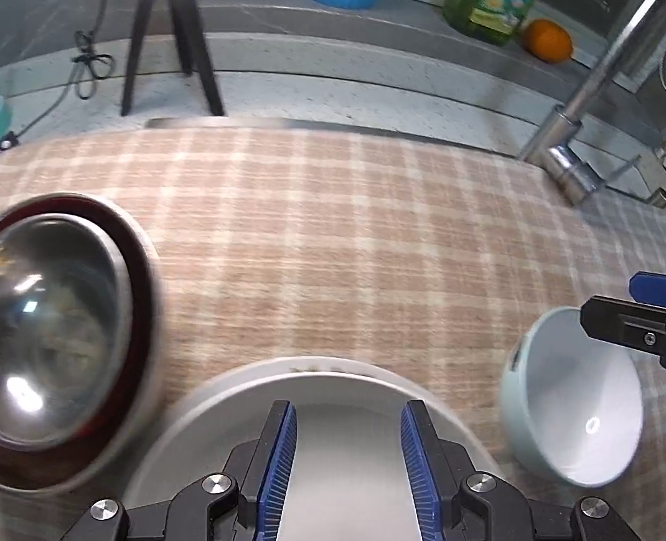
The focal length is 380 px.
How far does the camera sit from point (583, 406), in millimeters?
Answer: around 208mm
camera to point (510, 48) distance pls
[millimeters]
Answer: around 406mm
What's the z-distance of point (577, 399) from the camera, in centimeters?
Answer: around 21.3cm
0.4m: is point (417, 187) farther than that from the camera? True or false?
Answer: false
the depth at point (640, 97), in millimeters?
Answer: around 489mm
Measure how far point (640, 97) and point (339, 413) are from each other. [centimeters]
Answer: around 76.5cm
